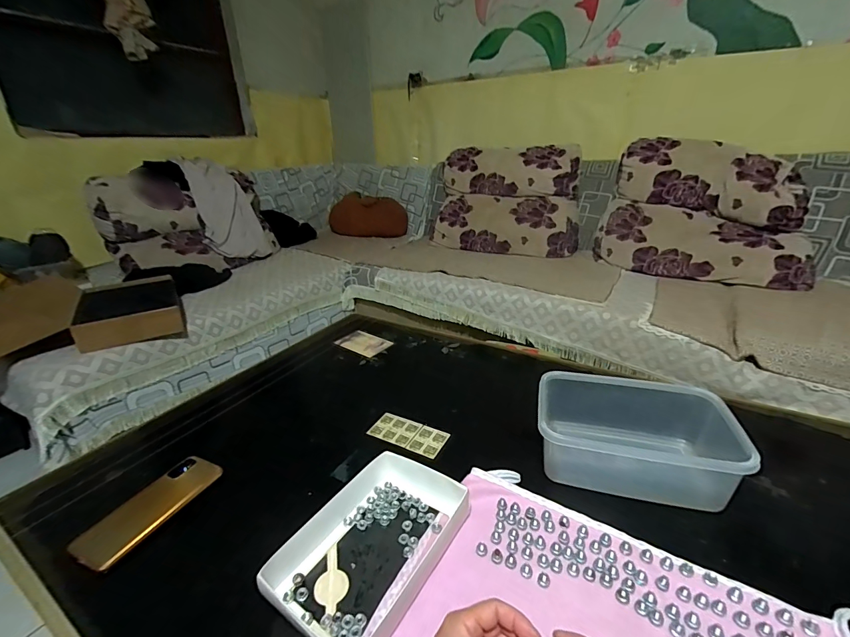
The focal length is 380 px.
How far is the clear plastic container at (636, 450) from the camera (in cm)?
54.2
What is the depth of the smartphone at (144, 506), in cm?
48.8
